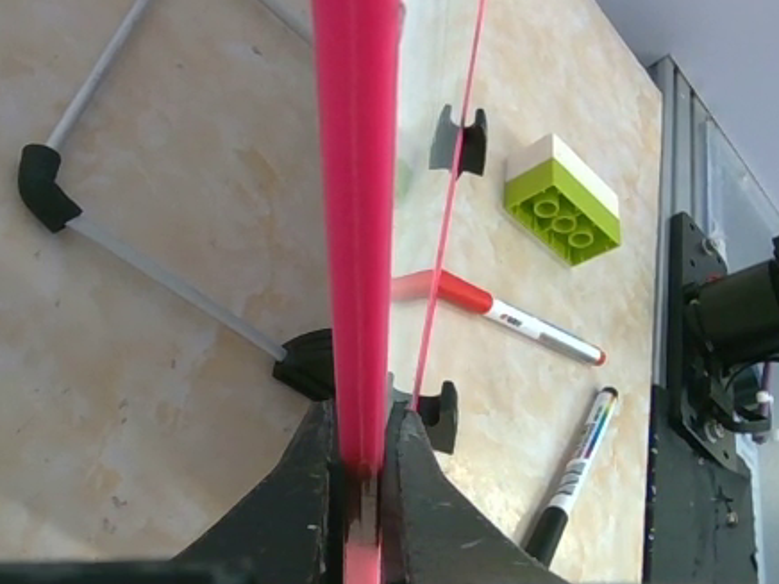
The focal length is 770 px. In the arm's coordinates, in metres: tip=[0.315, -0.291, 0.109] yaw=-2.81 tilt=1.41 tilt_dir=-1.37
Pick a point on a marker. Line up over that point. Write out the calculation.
Marker: at (545, 533)
Spot straight below the gripper: (129, 525)
Gap right in the image: about 0.187 m
Gap up in the image: about 0.027 m
Image right, in the arm's axes = (cos(yaw), sin(yaw)) = (cos(-2.81), sin(-2.81)) = (-0.946, -0.326)
Image up, in the arm's axes = (-sin(yaw), cos(yaw)) = (0.326, -0.946)
Move = gap right * image right + gap up * image up = 0.187 * (-0.946, -0.326) + 0.027 * (0.326, -0.946) = (-0.168, -0.087) m
Target = tip + move = (0.315, -0.291) + (-0.168, -0.087) = (0.147, -0.378) m
Length of the move = sqrt((-0.168)^2 + (-0.087)^2) = 0.189 m
Lined up before the move (within 0.02 m)? 0.189 >= 0.02, so no
